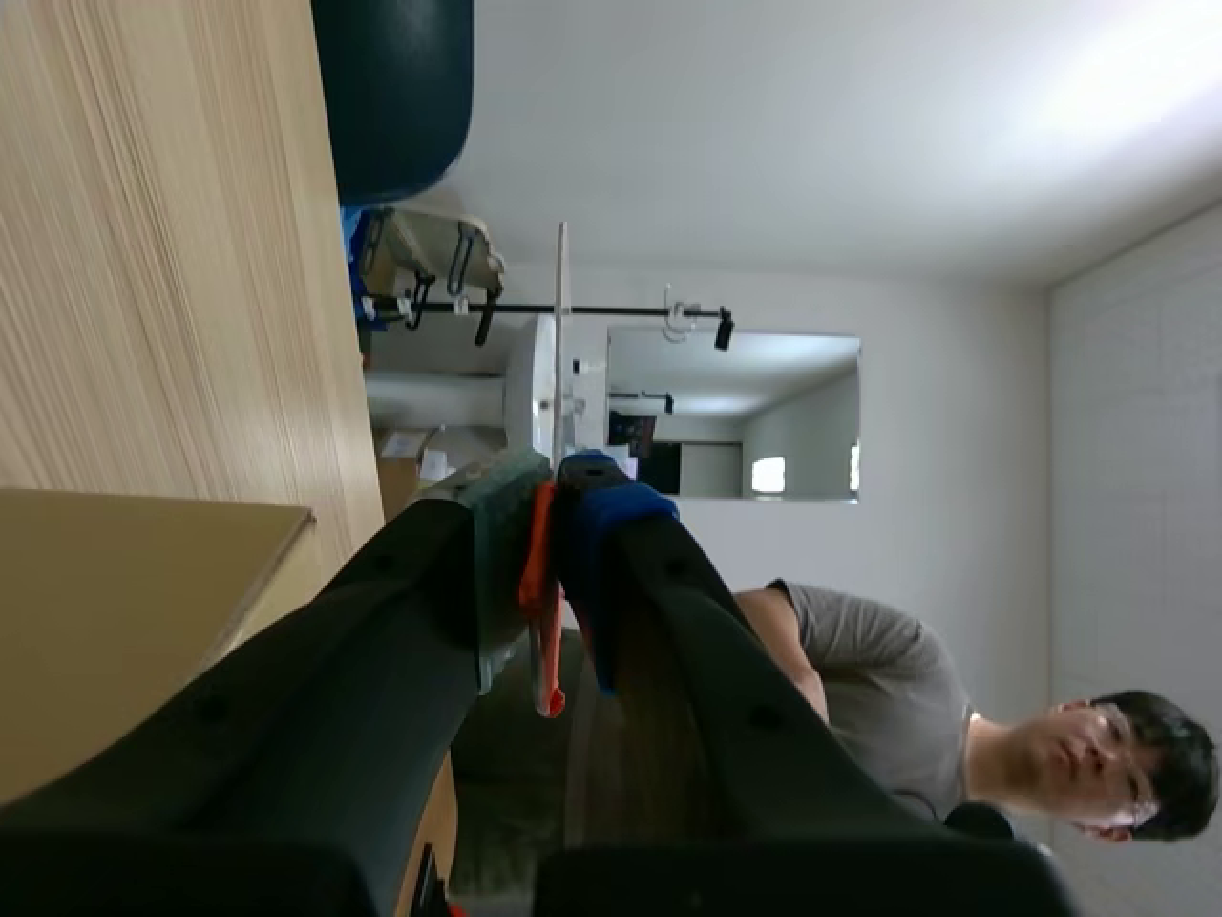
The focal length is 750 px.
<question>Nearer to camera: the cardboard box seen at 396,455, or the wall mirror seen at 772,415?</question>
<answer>Looks like the cardboard box.</answer>
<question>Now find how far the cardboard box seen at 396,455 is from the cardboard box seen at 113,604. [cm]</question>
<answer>The distance is about 198.5 centimetres.</answer>
